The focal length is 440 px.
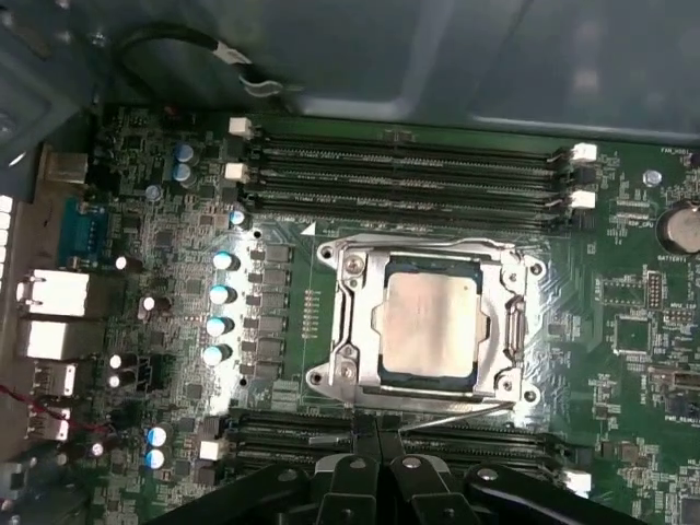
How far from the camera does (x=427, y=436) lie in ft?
0.611

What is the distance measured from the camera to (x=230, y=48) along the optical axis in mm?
159

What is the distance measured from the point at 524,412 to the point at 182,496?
0.154 metres

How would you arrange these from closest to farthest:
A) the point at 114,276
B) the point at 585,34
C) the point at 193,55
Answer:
the point at 585,34
the point at 193,55
the point at 114,276

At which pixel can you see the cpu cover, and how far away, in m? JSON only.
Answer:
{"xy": [352, 317], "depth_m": 0.188}

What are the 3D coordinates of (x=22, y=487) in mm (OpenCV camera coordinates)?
(-125, 85, 166)

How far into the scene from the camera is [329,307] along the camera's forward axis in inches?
7.61

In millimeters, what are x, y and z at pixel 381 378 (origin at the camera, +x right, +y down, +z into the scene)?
(15, 48, 188)

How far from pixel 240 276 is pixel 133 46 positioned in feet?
0.318

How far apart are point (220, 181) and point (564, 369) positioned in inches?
6.94

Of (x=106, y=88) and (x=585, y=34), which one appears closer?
(x=585, y=34)

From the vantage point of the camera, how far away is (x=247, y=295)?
19.2cm

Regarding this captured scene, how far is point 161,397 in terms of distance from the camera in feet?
0.625

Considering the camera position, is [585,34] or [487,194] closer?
[585,34]

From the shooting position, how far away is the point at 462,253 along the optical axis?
19.4 cm

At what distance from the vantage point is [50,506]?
0.570 feet

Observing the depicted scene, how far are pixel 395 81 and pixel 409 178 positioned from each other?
1.69 inches

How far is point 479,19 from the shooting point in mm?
129

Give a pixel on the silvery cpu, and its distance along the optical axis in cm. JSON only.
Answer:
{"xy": [430, 319], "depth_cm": 18.5}
